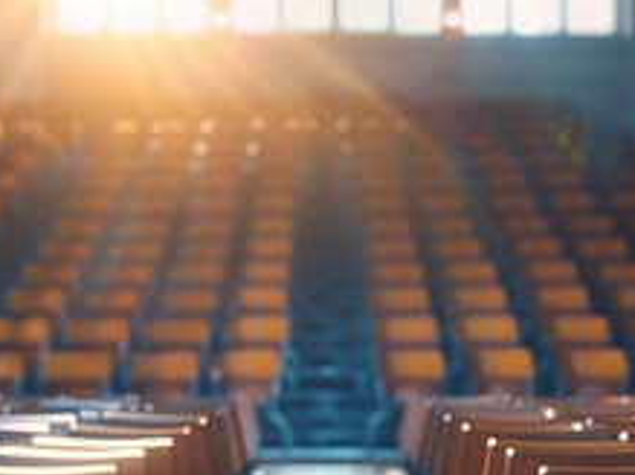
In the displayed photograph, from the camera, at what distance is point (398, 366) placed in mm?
7043

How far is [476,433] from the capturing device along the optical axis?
3246 mm

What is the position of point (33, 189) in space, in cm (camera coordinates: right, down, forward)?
(-207, -34, 1056)

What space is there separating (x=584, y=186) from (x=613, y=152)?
1.78m

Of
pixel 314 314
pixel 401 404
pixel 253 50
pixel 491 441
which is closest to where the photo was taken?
pixel 491 441

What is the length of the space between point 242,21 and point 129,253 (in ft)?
16.1

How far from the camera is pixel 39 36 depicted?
12983 millimetres

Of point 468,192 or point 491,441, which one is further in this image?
point 468,192

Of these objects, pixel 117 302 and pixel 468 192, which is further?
pixel 468 192

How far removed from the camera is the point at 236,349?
7283 mm

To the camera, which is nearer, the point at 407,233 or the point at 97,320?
the point at 97,320

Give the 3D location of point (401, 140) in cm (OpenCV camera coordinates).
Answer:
(66, -76, 1143)

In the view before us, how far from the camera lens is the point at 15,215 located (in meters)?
10.0

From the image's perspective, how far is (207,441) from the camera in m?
3.68

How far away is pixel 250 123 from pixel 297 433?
520 centimetres

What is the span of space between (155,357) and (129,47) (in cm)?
638

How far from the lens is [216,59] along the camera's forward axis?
42.3ft

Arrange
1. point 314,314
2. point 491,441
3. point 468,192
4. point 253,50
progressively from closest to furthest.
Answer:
point 491,441 → point 314,314 → point 468,192 → point 253,50

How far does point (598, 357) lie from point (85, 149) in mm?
5832

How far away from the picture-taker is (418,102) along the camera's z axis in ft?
40.6

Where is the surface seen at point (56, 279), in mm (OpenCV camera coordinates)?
(-1478, 240, 8177)

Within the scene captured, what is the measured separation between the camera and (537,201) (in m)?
9.97

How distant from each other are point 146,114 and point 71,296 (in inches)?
175
